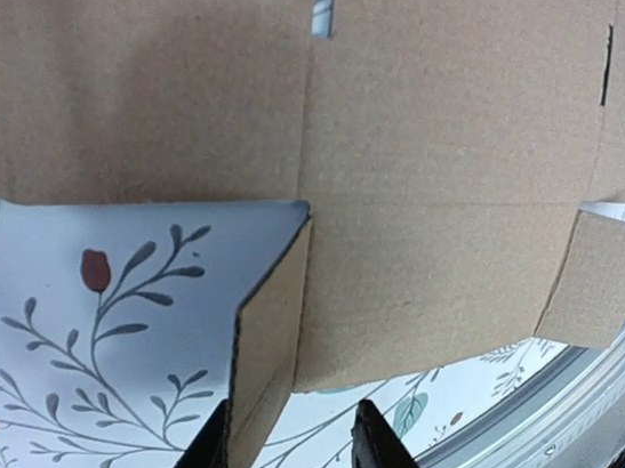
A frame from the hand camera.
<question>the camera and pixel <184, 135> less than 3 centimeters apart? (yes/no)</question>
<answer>no</answer>
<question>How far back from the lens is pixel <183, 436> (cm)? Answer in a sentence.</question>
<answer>The distance from the camera to pixel <183, 436> is 10.9 centimeters.</answer>
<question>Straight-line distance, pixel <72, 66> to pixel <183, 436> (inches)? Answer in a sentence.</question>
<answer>Pixel <72, 66> and pixel <183, 436> are 4.3 inches apart.</answer>
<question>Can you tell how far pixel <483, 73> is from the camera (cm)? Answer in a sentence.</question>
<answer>Looking through the camera, pixel <483, 73> is about 8.8 centimeters away.</answer>
